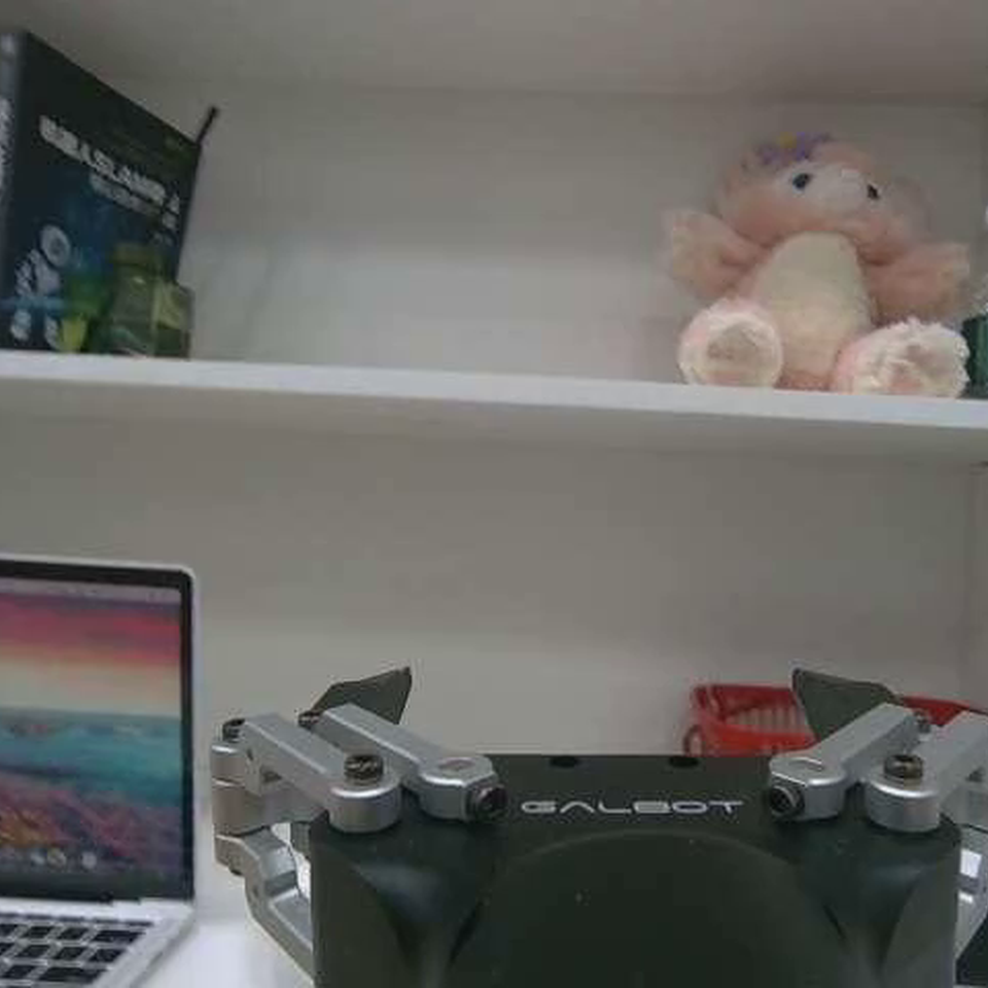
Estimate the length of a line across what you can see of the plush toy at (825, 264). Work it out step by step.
True size ≈ 23.1 cm
Opposite edges: (670, 257), (968, 271)
Size in the image = √((968 − 670)² + (271 − 257)²) = 298 px
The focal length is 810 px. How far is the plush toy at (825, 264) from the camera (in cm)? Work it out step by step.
Depth = focal length × true size / size in the image = 810 × 23.1 / 298 = 62.8 cm
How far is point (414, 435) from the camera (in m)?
0.73
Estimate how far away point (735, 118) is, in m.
0.76
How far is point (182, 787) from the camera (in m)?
0.47
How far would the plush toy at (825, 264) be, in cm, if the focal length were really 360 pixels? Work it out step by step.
Depth = focal length × true size / size in the image = 360 × 23.1 / 298 = 27.9 cm
